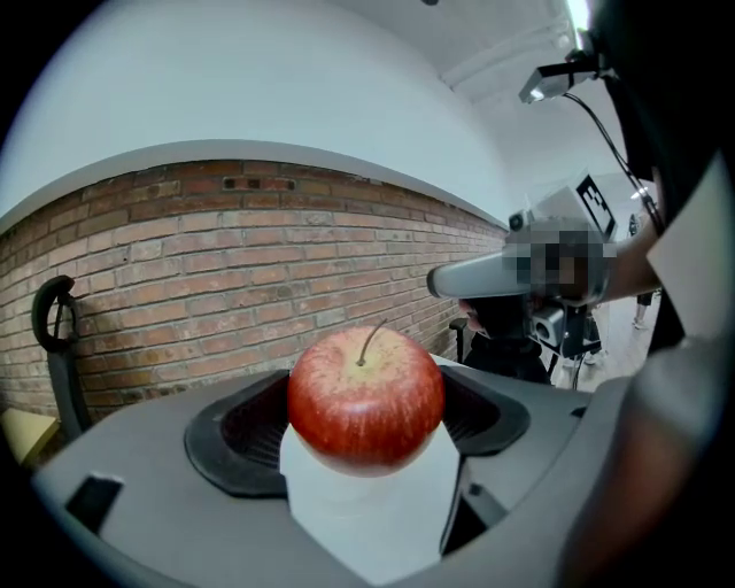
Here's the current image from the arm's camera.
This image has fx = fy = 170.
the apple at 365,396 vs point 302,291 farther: Point 302,291.
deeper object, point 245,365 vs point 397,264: Point 397,264.
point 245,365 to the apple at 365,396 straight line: 0.552 meters.
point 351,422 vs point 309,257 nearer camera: Point 351,422.
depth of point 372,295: 0.691 meters.
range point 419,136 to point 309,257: 0.794 meters.
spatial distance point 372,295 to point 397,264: 0.196 meters.
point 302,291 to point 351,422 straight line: 0.524 meters.
